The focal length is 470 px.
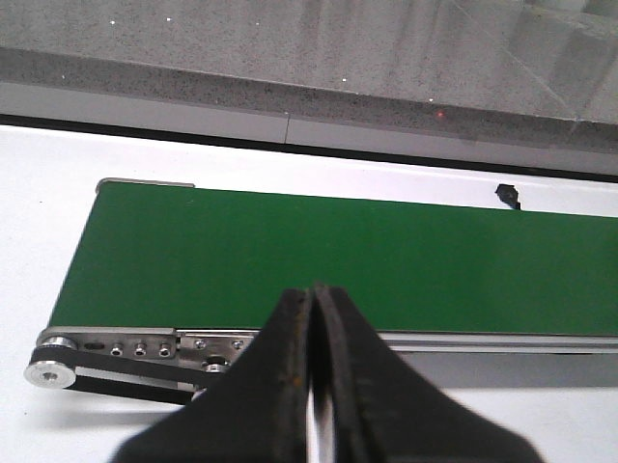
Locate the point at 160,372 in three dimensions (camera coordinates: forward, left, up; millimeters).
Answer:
(297, 93, -101)

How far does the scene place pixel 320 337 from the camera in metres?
0.109

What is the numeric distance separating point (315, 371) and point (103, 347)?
9.19 inches

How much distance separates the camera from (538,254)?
0.428 metres

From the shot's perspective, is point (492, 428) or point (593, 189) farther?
point (593, 189)

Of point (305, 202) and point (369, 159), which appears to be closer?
point (305, 202)

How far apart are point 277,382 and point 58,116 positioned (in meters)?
0.590

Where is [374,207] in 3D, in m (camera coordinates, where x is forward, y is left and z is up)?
(0.441, -0.060, 0.002)

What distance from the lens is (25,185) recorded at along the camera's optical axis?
19.09 inches

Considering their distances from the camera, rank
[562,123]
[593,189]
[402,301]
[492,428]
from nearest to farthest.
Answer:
[492,428], [402,301], [562,123], [593,189]

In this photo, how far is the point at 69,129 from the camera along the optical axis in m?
0.575

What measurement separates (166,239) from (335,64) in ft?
1.211

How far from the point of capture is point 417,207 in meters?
0.452

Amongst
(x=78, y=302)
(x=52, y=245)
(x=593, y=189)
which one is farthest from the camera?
(x=593, y=189)

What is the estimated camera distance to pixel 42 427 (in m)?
0.311

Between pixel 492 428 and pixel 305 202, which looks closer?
pixel 492 428

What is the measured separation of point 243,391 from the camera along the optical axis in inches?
2.77

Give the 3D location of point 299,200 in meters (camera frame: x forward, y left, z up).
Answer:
(0.433, 0.009, 0.009)

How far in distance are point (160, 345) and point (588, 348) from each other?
313 millimetres

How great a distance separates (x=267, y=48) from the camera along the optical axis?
2.061ft

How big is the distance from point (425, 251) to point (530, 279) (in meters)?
0.090

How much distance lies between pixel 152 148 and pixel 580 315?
0.478 metres

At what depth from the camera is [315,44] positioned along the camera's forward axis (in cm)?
67.2
